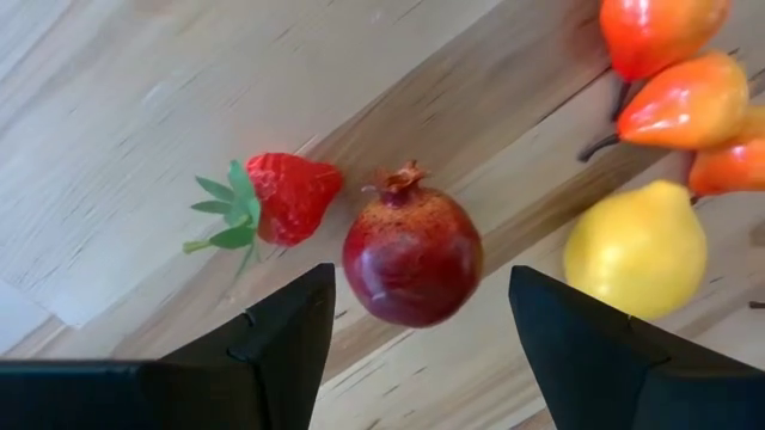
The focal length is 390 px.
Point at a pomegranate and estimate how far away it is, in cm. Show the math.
Pixel: (412, 251)
Edges: (361, 301), (458, 204)
Size in the image = sqrt((458 - 361)**2 + (301 - 204)**2) = 137 px
True size ~ 4.4 cm
Depth = focal length * true size / size in the image = 390 * 4.4 / 137 = 12.5 cm
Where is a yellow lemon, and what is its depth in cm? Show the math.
Pixel: (636, 245)
Edges: (614, 194), (656, 318)
Size in the image = sqrt((656 - 614)**2 + (318 - 194)**2) = 131 px
True size ~ 4.7 cm
Depth = focal length * true size / size in the image = 390 * 4.7 / 131 = 14.0 cm
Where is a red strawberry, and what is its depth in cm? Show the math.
Pixel: (295, 183)
Edges: (277, 244), (299, 156)
Size in the image = sqrt((299 - 277)**2 + (244 - 156)**2) = 91 px
True size ~ 3.0 cm
Depth = focal length * true size / size in the image = 390 * 3.0 / 91 = 12.9 cm
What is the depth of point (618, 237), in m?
0.13
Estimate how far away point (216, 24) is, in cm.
12.2
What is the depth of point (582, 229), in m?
0.14
